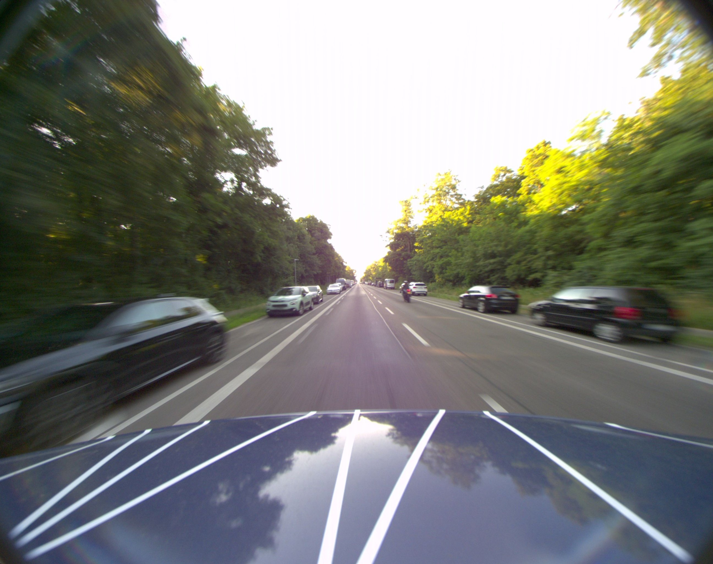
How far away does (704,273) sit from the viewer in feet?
31.5

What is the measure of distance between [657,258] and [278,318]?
1808 centimetres

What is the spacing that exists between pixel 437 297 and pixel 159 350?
89.0ft

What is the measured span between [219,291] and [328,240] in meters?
55.6

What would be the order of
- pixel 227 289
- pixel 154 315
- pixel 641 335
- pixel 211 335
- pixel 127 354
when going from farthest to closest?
pixel 227 289 > pixel 641 335 > pixel 211 335 > pixel 154 315 > pixel 127 354

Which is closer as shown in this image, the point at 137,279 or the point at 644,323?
the point at 644,323

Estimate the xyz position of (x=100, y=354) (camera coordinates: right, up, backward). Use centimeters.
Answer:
(-307, -83, -299)

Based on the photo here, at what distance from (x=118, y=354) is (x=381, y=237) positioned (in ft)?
230

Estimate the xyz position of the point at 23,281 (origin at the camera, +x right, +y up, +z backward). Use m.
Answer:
(-10.07, 0.10, -7.53)

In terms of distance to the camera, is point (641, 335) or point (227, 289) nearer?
point (641, 335)

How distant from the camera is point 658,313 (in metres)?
5.92

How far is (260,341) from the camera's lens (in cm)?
769

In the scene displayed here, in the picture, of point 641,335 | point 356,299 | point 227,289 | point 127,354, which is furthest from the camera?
point 356,299

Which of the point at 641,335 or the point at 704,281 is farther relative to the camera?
the point at 704,281

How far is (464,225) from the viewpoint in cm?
3815

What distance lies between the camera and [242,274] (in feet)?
86.1

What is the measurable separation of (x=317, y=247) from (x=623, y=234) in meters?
52.0

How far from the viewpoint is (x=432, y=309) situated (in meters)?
15.4

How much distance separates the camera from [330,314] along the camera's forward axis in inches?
521

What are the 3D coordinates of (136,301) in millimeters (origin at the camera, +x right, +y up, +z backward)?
(-9421, -703, -10670)

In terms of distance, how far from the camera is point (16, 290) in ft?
22.8

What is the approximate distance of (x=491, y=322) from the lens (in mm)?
10486

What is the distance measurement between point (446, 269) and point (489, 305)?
2634cm
